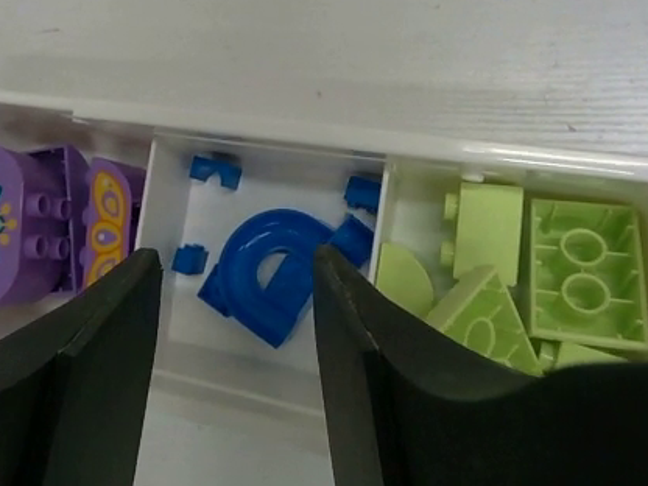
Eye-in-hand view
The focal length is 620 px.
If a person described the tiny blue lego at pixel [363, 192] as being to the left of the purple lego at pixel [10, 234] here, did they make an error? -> yes
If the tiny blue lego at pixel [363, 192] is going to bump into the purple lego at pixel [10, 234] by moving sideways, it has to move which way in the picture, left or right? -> left
